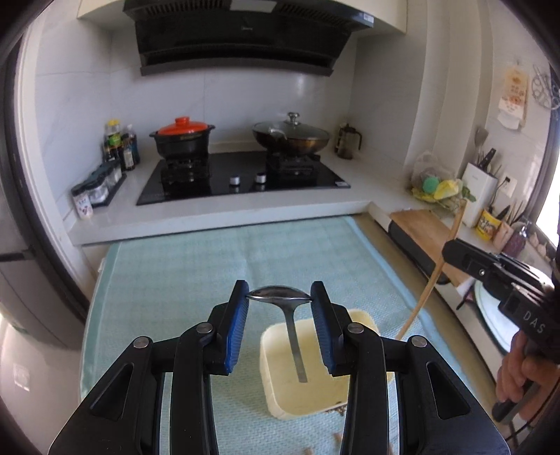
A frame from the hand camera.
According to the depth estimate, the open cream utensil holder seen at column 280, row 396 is 0.27 m from the camera.
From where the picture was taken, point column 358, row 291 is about 0.47 m away.
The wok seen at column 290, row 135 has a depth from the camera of 0.68 m.
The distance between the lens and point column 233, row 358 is 0.07 m.
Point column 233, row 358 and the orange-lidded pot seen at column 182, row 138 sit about 0.72 m from each other.
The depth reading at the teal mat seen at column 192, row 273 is 0.47 m.
